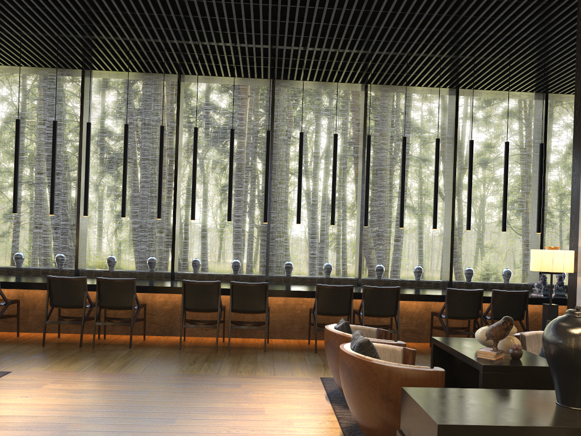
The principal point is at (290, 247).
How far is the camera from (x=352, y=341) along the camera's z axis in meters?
3.41

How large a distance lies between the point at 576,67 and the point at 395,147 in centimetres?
342

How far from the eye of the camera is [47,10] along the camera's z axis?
6.41m

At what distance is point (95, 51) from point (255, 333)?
4565 millimetres

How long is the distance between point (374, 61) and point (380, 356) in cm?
514

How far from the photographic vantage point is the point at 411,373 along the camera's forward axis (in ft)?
9.75

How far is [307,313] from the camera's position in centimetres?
687

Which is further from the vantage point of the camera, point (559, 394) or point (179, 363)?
point (179, 363)

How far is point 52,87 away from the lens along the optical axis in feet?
26.0

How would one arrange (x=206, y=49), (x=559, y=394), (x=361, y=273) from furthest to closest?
(x=361, y=273) → (x=206, y=49) → (x=559, y=394)

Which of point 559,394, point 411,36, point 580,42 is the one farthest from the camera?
point 411,36

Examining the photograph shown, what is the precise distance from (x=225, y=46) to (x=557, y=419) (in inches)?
245

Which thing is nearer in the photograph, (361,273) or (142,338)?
(142,338)

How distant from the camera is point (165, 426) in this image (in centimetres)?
344

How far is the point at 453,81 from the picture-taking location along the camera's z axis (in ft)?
25.7

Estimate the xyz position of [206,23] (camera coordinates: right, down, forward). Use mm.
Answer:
(-1111, -2956, 6626)

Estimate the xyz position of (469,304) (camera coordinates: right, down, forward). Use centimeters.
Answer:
(221, 69, 621)

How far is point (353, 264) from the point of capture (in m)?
21.2

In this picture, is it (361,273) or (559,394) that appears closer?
(559,394)

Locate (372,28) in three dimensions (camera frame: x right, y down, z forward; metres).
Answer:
(0.99, -2.64, 6.05)

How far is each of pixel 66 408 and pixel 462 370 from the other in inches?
127

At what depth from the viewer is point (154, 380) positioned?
15.1 ft

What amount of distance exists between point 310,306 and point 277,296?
1.95 ft
